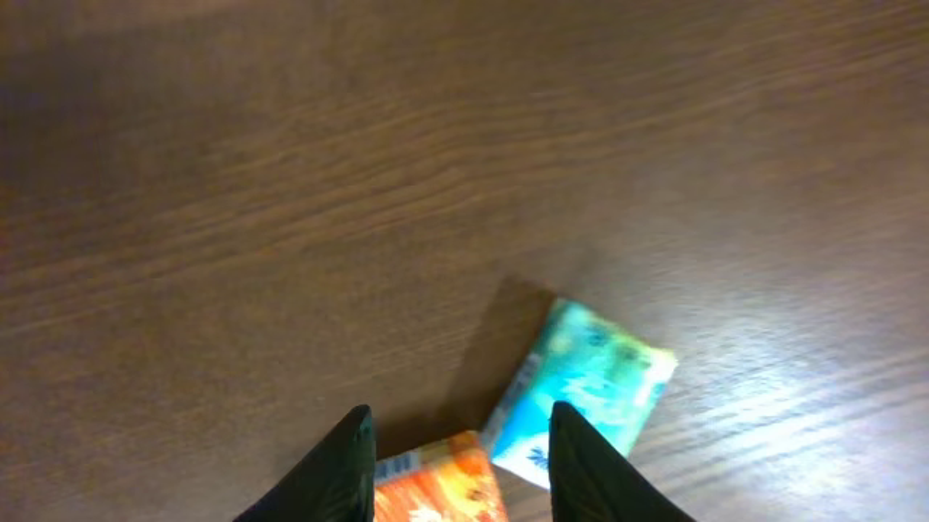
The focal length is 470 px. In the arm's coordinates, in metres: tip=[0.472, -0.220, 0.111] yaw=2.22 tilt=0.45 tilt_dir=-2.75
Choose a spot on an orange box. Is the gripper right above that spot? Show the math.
Orange box: pixel (433, 480)
Going straight down, the gripper lands at: (430, 332)
Error right in the image: about 0.000 m
Error up in the image: about -0.056 m
Image right, in the arm's axes = (cos(yaw), sin(yaw)) = (cos(2.22), sin(2.22)) = (-0.605, 0.797)
Image up, in the arm's axes = (-sin(yaw), cos(yaw)) = (-0.797, -0.605)
Move = error right * image right + error up * image up = 0.000 * (-0.605, 0.797) + (-0.056) * (-0.797, -0.605) = (0.045, 0.034) m
Target = tip + move = (0.472, -0.220) + (0.045, 0.034) = (0.517, -0.186) m
Length of the move = sqrt(0.045^2 + 0.034^2) = 0.056 m
Lined up (within 0.02 m)? 0.056 >= 0.02, so no
